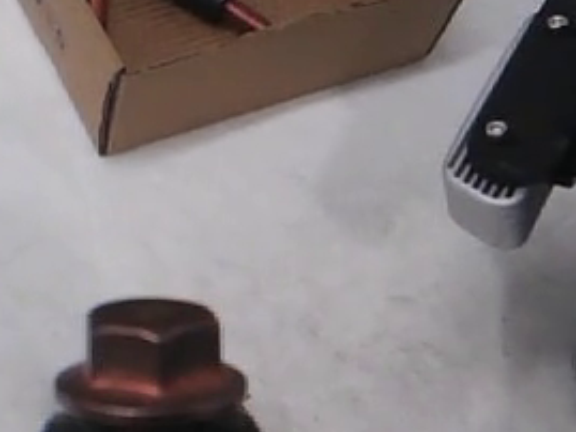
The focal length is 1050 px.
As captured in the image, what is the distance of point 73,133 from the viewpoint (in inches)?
15.02

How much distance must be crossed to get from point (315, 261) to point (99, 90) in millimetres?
97

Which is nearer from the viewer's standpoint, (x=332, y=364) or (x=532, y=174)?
(x=532, y=174)

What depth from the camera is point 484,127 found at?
10.17 inches

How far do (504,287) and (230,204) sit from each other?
10.2cm

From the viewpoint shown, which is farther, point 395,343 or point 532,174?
point 395,343

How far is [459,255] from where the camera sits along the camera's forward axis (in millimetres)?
396

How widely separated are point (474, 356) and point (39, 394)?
149mm

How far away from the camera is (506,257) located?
0.401 meters

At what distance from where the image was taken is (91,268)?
0.356 metres

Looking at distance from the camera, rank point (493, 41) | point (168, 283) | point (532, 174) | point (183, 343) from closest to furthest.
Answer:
1. point (183, 343)
2. point (532, 174)
3. point (168, 283)
4. point (493, 41)

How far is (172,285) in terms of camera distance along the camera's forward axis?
1.184 ft

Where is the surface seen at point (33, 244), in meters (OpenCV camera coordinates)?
(-0.087, 0.010, 0.355)

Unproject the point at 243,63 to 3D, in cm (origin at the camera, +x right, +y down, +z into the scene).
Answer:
(-1.6, -5.3, 36.9)

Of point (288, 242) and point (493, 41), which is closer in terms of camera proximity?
point (288, 242)

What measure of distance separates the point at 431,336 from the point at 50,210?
0.457 ft

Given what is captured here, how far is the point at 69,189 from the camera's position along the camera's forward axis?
369 millimetres

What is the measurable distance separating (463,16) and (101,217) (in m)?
0.185

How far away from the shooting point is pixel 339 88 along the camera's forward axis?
42.2 cm

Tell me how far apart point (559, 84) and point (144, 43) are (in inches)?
7.93

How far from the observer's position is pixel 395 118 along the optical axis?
1.383ft

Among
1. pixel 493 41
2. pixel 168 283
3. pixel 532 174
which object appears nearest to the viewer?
pixel 532 174

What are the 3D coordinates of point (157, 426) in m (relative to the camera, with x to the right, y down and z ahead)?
(-0.013, 0.020, 0.102)
